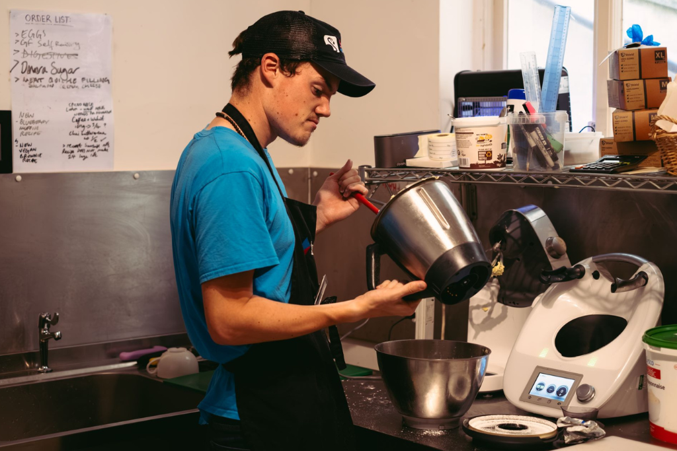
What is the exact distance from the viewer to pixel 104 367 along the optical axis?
228 cm

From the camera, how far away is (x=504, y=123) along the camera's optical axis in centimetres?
177

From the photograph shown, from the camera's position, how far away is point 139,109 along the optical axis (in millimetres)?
2350

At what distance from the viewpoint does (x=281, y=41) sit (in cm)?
126

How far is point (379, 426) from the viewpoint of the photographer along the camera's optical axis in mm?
1630

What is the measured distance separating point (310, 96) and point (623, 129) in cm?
73

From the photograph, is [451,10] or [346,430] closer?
[346,430]

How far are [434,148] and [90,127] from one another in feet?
3.65

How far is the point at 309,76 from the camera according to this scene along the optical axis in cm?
129

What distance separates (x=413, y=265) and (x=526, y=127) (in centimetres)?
61

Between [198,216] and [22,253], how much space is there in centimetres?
128

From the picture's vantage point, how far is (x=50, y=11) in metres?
2.18

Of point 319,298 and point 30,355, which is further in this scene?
point 30,355

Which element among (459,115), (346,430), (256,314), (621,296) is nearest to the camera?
(256,314)

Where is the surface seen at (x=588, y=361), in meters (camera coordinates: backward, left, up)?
(-1.59, -0.56, -0.30)

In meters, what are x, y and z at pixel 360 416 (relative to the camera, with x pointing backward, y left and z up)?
(-1.70, -0.05, -0.45)

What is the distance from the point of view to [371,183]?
2086mm

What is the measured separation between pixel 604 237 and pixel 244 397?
1.13 metres

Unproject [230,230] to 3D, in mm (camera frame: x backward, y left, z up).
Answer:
(-1126, 170, -8)

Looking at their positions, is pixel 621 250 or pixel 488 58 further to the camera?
pixel 488 58

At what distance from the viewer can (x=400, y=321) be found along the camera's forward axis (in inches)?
93.4

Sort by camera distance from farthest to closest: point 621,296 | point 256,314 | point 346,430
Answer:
point 621,296, point 346,430, point 256,314

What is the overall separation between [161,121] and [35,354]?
84 centimetres
